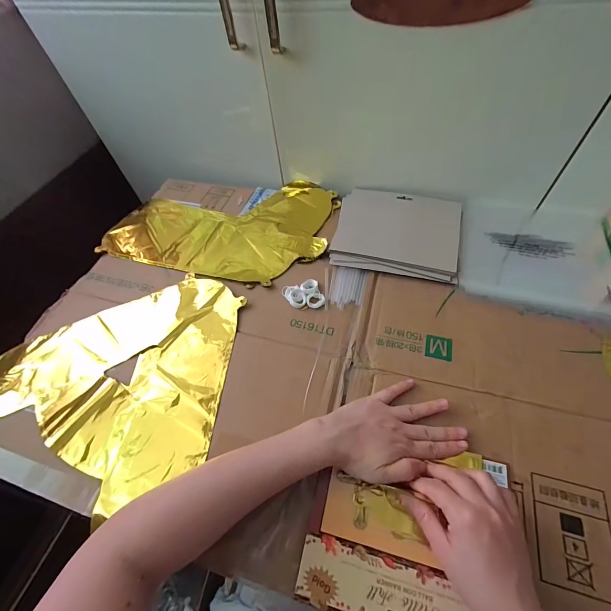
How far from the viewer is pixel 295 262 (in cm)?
51.4

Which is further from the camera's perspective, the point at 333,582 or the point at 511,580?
the point at 333,582

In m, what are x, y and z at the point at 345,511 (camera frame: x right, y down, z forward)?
(0.041, 0.213, 0.322)

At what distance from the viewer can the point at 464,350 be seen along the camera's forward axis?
0.406m

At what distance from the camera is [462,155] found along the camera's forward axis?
0.639 metres

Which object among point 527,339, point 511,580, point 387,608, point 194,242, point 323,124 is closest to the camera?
point 511,580

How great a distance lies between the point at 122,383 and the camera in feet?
1.360

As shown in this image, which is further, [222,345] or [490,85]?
[490,85]

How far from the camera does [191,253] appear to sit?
1.786 ft

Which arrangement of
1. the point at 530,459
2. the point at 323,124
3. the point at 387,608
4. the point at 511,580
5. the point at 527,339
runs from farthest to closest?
the point at 323,124 → the point at 527,339 → the point at 530,459 → the point at 387,608 → the point at 511,580

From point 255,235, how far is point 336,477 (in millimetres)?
398

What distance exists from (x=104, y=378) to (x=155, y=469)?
14.8 cm

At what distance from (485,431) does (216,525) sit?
11.74 inches

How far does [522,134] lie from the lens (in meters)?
0.570

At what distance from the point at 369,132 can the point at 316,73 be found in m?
0.161

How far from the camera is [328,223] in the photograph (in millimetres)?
562

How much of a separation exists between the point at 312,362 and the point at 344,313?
0.089 meters

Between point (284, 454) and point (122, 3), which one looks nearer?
point (284, 454)

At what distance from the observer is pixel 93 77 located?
72.6cm

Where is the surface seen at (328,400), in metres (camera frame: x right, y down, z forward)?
(0.029, 0.118, 0.385)

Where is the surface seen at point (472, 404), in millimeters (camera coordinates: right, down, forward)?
(199, 119, 372)

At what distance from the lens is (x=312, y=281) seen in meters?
0.480

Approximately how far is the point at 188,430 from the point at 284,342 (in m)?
0.160
